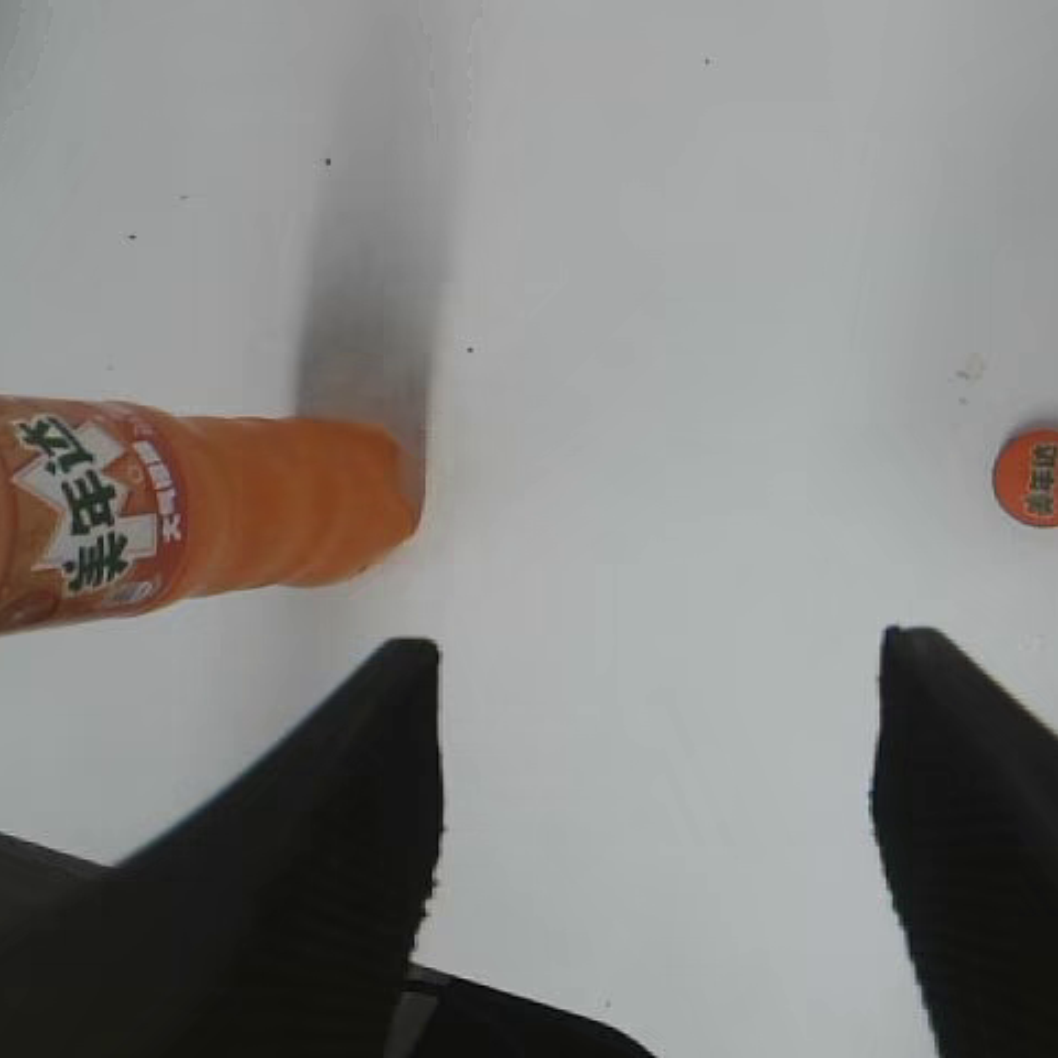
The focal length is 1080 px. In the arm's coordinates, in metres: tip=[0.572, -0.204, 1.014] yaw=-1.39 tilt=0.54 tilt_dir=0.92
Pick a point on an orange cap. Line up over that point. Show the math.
Orange cap: pixel (1045, 472)
Going straight down, the gripper lands at: (930, 543)
Error right in the image ≈ 0.035 m
Error up in the image ≈ 0.023 m
Image right, in the arm's axes = (cos(yaw), sin(yaw)) = (cos(-1.39), sin(-1.39)) = (0.180, -0.984)
Image up, in the arm's axes = (-sin(yaw), cos(yaw)) = (0.984, 0.180)
Move = error right * image right + error up * image up = 0.035 * (0.180, -0.984) + 0.023 * (0.984, 0.180) = (0.029, -0.030) m
Target = tip + move = (0.572, -0.204) + (0.029, -0.030) = (0.601, -0.234) m
Distance to move = sqrt(0.029^2 + (-0.030)^2) = 0.042 m
Already lined up (within 0.02 m)? 0.042 >= 0.02, so no
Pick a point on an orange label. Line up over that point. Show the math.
Orange label: pixel (95, 474)
Going straight down, the gripper lands at: (930, 543)
Error right in the image ≈ -0.179 m
Error up in the image ≈ 0.026 m
Image right, in the arm's axes = (cos(yaw), sin(yaw)) = (cos(-1.39), sin(-1.39)) = (0.180, -0.984)
Image up, in the arm's axes = (-sin(yaw), cos(yaw)) = (0.984, 0.180)
Move = error right * image right + error up * image up = -0.179 * (0.180, -0.984) + 0.026 * (0.984, 0.180) = (-0.007, 0.181) m
Target = tip + move = (0.572, -0.204) + (-0.007, 0.181) = (0.565, -0.023) m
Distance to move = sqrt((-0.007)^2 + 0.181^2) = 0.181 m
Already lined up (within 0.02 m)? 0.181 >= 0.02, so no
